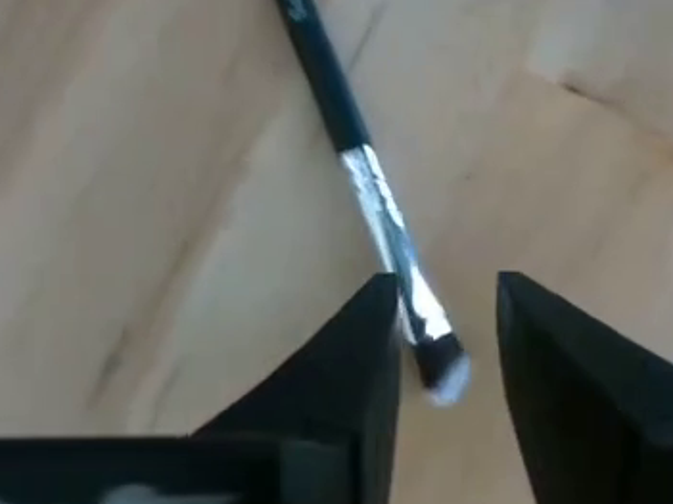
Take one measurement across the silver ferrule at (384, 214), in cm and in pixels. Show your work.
True span ≈ 4.2 cm
Edges: (359, 147), (431, 339)
Span in pixels = √((431 − 359)² + (339 − 147)²) = 205 px
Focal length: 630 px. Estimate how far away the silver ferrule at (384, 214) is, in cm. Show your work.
Depth = focal length × true span ÷ span in pixels = 630 × 4.2 ÷ 205 = 12.9 cm
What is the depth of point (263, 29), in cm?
13.6
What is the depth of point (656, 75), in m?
0.137
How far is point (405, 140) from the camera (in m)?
0.133
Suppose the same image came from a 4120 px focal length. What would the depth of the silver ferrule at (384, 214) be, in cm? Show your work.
Depth = focal length × true span ÷ span in pixels = 4120 × 4.2 ÷ 205 = 84.4 cm
